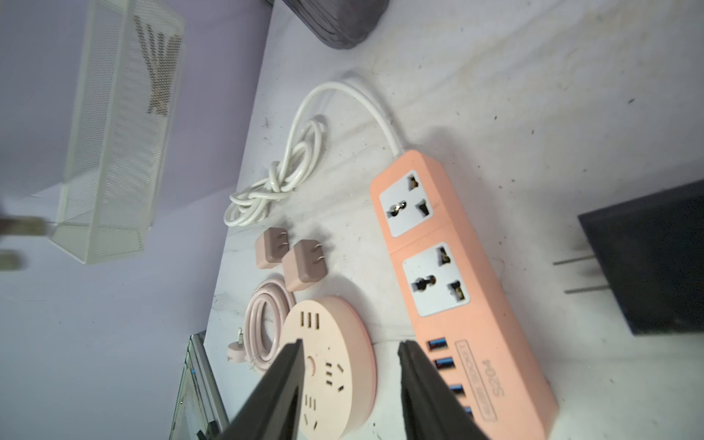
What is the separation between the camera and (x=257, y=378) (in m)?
0.34

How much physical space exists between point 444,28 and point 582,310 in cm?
20.2

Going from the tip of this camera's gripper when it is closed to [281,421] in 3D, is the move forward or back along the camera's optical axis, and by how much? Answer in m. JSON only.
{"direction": "back", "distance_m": 0.021}

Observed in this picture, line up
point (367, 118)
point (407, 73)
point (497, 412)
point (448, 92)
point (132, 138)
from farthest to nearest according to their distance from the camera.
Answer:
1. point (132, 138)
2. point (367, 118)
3. point (407, 73)
4. point (448, 92)
5. point (497, 412)

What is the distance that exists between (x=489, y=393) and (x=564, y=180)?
11.1 centimetres

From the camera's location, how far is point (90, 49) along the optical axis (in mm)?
359

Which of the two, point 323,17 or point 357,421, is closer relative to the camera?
point 357,421

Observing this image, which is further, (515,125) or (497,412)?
(515,125)

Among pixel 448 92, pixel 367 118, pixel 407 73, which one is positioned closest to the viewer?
pixel 448 92

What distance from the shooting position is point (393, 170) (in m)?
0.18

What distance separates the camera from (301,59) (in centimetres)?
36.4

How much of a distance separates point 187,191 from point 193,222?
6.1 cm

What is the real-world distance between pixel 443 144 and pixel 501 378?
140mm

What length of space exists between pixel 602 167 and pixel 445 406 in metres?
0.14

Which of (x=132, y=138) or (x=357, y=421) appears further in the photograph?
(x=132, y=138)

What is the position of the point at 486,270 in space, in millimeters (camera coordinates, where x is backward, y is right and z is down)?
(-146, 82, 30)

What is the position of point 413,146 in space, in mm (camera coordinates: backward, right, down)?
(-205, 54, -53)

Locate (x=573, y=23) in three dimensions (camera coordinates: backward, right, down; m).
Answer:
(-0.138, 0.127, -0.100)

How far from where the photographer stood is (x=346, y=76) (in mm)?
280

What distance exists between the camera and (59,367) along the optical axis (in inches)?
17.93

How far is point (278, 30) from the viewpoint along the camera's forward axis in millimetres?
439

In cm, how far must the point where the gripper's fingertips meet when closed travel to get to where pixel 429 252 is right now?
8.2

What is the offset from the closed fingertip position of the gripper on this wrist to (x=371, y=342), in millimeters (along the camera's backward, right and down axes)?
(-121, 20, 53)

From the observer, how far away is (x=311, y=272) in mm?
254

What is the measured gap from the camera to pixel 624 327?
0.11 metres

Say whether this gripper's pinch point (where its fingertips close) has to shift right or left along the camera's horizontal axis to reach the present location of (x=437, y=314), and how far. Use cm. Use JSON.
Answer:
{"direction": "right", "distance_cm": 5.3}

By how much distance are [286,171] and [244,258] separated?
0.646 ft
